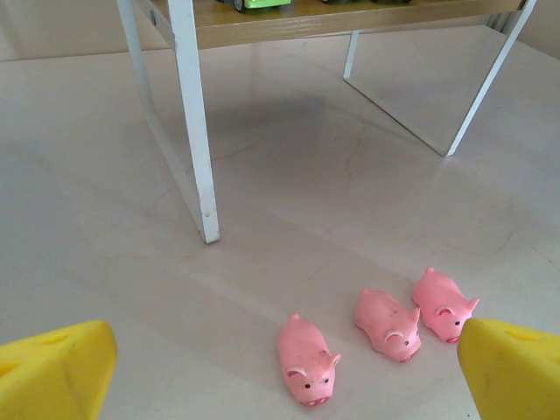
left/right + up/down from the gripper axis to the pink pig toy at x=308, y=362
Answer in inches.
0.5 to the right, 3.5 down
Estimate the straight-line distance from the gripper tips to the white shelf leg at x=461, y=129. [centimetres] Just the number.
34.8
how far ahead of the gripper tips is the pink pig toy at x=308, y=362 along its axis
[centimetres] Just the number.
6.8
